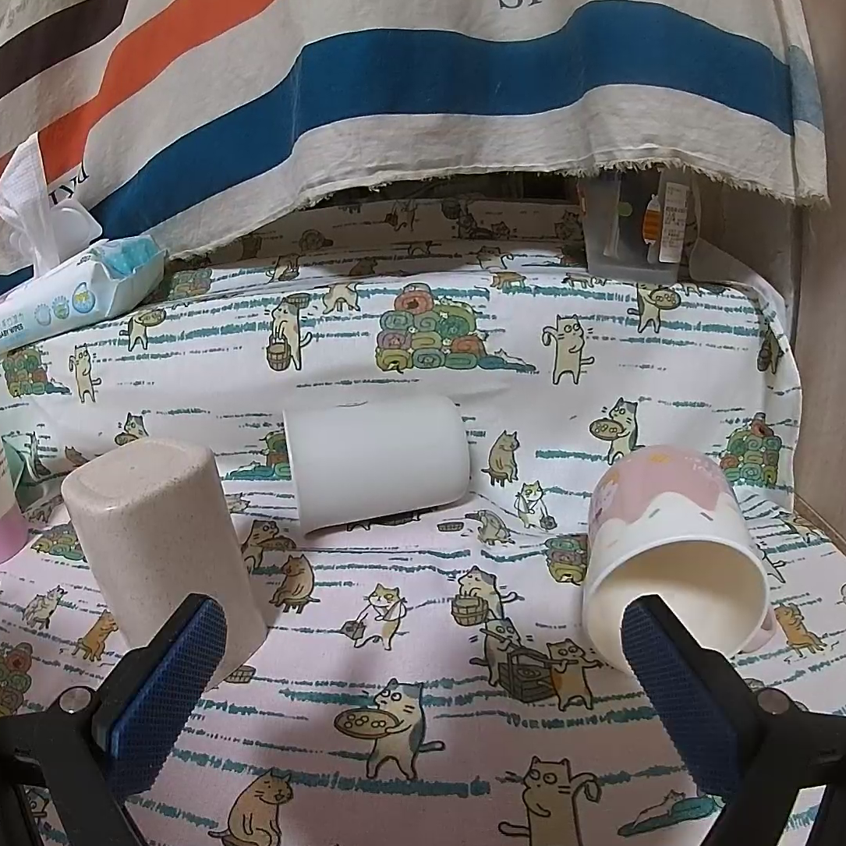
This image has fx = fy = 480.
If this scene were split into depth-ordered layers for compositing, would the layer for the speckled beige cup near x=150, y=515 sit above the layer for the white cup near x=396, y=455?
Yes.
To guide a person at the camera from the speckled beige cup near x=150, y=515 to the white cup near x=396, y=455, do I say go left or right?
Right.
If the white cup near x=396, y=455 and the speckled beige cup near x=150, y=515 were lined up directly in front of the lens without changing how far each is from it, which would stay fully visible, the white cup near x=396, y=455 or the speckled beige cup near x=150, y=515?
The speckled beige cup.
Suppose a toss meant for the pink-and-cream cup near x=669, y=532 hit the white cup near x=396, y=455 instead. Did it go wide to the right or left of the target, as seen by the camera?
Left.
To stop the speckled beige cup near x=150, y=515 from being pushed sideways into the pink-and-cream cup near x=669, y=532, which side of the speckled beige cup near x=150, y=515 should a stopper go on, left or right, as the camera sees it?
Right.
